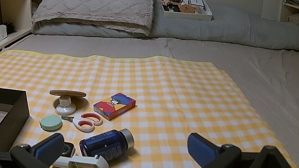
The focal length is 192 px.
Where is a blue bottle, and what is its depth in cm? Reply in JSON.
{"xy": [106, 144], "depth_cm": 31.7}
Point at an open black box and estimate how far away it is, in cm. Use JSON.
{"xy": [17, 114], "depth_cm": 37.3}
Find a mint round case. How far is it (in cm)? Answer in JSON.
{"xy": [50, 123], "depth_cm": 40.6}
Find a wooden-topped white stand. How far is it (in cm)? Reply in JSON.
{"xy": [66, 100], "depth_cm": 45.8}
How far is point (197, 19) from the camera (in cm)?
108.4
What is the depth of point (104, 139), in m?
0.321
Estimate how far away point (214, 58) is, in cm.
85.0
